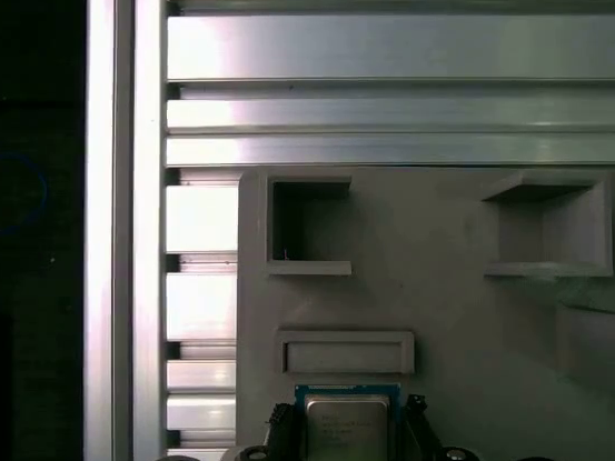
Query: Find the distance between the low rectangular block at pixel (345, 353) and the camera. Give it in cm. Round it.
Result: The camera is 18 centimetres from the low rectangular block at pixel (345, 353).
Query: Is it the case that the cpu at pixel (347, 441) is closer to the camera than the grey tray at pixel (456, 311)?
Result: yep
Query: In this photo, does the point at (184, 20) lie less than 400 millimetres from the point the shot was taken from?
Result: yep
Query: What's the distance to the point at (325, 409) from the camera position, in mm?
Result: 143 millimetres, roughly.
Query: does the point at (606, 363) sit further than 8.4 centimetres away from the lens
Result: yep
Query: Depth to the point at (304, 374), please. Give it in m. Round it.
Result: Somewhere near 0.18 metres.
